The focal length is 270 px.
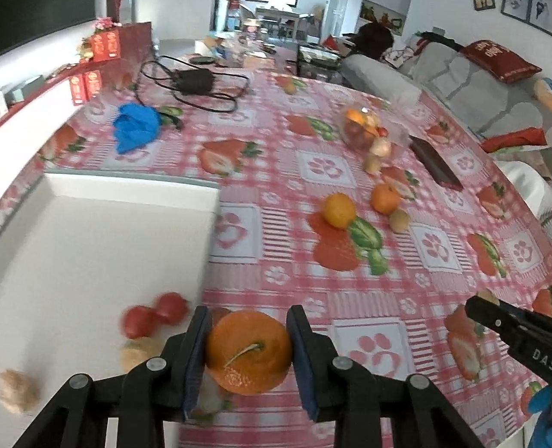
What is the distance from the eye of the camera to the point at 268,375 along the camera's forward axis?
0.082 m

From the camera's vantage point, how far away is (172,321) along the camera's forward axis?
15.6cm

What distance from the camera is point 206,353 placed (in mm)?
88

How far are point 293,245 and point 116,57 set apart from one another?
251.6 centimetres

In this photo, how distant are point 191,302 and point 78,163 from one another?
255 mm

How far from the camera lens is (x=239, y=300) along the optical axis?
194mm

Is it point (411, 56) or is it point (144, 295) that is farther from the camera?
point (411, 56)

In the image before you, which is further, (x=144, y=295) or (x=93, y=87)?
(x=93, y=87)

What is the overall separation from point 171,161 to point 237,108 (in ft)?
0.629

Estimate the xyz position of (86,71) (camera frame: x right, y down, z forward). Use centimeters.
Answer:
(-143.9, -127.7, 143.9)

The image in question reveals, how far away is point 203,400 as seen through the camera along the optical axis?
13.8 cm

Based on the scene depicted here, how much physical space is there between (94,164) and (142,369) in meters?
0.307

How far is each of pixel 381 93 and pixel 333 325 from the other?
1.946 m

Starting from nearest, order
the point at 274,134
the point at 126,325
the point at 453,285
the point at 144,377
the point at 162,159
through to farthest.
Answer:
the point at 144,377 → the point at 126,325 → the point at 453,285 → the point at 162,159 → the point at 274,134

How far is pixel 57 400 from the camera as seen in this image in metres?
0.042

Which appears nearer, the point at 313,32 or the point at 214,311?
the point at 214,311

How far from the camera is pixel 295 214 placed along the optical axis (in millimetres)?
270

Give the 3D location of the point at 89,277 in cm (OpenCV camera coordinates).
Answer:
(-15.1, 4.1, 17.3)

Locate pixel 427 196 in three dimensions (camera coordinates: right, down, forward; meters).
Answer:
(0.234, -0.046, 0.360)

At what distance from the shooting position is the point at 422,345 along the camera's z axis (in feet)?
0.630

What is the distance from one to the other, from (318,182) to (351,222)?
69mm

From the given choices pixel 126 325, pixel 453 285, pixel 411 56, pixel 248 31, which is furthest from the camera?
pixel 411 56

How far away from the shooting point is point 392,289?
0.229 m
